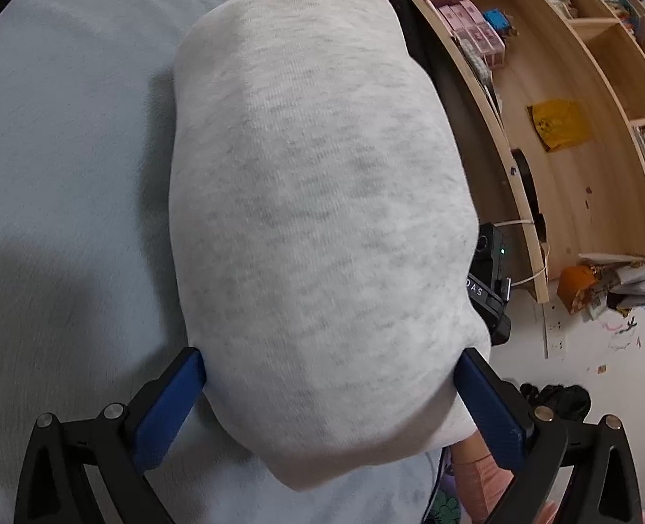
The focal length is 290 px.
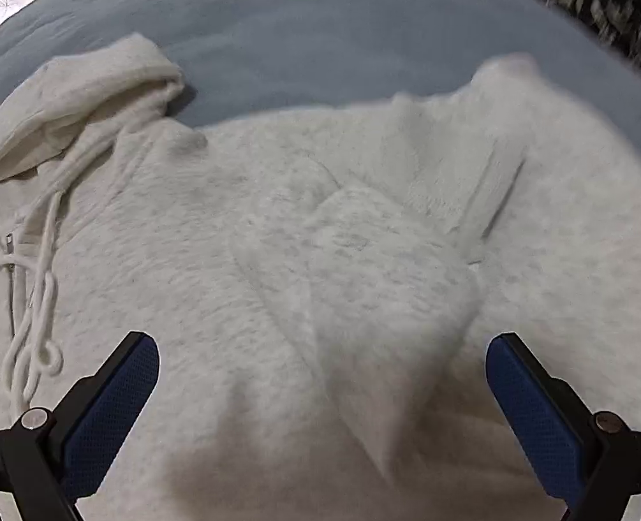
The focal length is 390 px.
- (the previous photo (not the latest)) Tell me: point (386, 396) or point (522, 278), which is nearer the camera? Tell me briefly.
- Point (386, 396), it seems.
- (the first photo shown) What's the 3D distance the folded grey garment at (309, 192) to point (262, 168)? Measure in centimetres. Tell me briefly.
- approx 1.7 cm
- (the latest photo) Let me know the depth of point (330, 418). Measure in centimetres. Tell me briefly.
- About 15.2 cm from the camera.
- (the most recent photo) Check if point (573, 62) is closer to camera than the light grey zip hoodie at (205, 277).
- Nope.
